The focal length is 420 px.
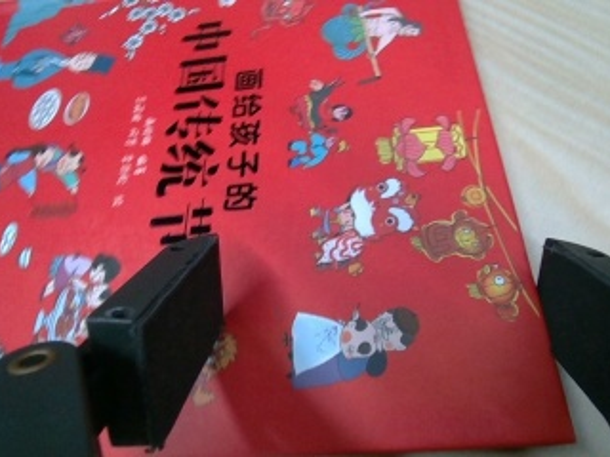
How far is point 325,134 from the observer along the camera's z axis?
0.122 m

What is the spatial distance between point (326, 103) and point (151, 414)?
9.8 centimetres

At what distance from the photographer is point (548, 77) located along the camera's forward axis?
13.5 centimetres

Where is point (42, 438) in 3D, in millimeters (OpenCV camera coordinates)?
(-27, 22, 45)

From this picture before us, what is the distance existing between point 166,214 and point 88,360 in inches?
2.28

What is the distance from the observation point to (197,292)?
0.083 metres

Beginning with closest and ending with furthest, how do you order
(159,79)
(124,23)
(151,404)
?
(151,404), (159,79), (124,23)

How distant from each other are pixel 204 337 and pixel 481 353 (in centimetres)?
5.9

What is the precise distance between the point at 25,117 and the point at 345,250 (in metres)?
0.128

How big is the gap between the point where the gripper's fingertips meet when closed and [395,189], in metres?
0.021

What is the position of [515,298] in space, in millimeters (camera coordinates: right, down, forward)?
(52, 17, 98)

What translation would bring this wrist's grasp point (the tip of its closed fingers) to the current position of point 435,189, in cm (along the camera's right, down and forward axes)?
(2.1, -1.8, 0.9)

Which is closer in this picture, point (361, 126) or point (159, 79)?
point (361, 126)

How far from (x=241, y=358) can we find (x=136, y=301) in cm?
3.7

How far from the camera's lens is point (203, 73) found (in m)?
0.146

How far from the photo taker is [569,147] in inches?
4.81

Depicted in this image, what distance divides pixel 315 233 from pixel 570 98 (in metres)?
0.099

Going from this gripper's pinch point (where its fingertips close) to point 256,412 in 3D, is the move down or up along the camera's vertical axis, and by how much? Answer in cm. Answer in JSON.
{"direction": "down", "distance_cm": 3.3}

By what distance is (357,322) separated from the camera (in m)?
0.095

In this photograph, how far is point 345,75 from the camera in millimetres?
138

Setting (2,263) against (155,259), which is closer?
(155,259)

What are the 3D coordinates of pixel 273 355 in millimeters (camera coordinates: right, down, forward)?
(-7, 29, 95)

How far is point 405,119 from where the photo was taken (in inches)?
4.85

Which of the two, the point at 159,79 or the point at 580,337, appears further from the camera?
the point at 159,79

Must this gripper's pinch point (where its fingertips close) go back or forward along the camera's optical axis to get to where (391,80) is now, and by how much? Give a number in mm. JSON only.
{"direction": "forward", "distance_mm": 25}

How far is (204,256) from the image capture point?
0.290 ft

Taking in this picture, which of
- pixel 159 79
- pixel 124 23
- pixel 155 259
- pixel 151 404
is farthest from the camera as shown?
pixel 124 23
